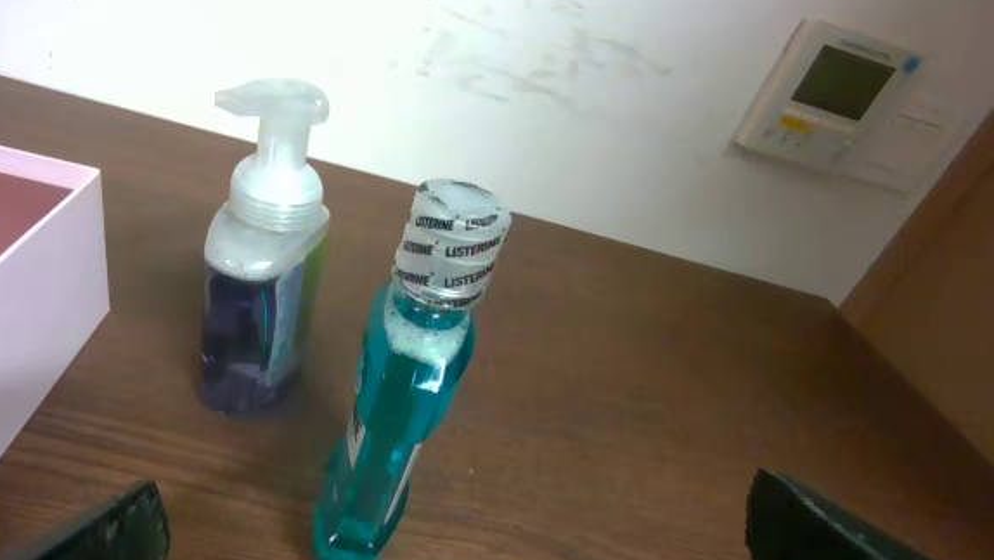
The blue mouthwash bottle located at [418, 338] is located 94 mm from the end effector's fingertips.
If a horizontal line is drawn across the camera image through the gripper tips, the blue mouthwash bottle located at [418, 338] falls above it.
